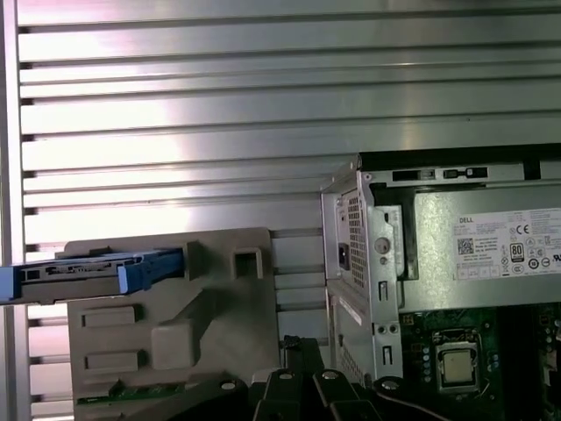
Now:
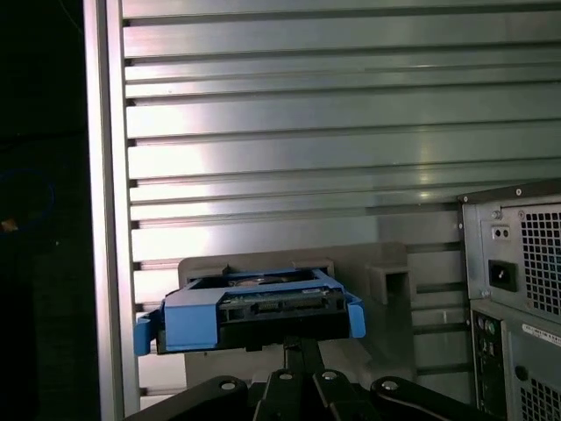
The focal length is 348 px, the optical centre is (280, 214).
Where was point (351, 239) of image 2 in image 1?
[221, 225]
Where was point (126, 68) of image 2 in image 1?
[22, 71]
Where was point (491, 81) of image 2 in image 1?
[354, 81]
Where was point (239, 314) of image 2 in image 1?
[36, 275]
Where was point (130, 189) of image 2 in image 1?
[24, 180]
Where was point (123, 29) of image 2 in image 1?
[18, 36]
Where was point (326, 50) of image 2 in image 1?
[202, 55]
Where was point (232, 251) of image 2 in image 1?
[114, 235]
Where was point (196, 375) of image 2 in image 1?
[78, 345]
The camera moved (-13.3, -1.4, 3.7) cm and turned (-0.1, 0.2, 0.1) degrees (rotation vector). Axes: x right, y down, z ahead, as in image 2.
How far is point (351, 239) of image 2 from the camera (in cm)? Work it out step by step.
Match in image 1: (221, 225)
Lens distortion: small
Without the rotation = (221, 225) rotated by (0.1, -0.2, -0.1) degrees = (220, 225)
Shift in x = 220 − 351 = -131 px
Pixels from centre = 220 − 280 = -60 px
Depth = (focal length × move right − pixels from centre × move ahead) ÷ shift = (348 × (-13.3) − (-60) × 3.7) ÷ (-131) = (-4628.4 − (-222)) ÷ (-131) = -4406.4 ÷ (-131) = 33.6 cm
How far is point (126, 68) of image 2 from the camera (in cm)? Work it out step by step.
Match in image 1: (22, 71)
Lens distortion: small
Without the rotation = (22, 71) rotated by (0.1, -0.2, -0.1) degrees = (20, 70)
Shift in x = 20 − 126 = -106 px
Pixels from centre = 20 − 280 = -260 px
Depth = (focal length × move right − pixels from centre × move ahead) ÷ shift = (348 × (-13.3) − (-260) × 3.7) ÷ (-106) = (-4628.4 − (-962)) ÷ (-106) = -3666.4 ÷ (-106) = 34.6 cm
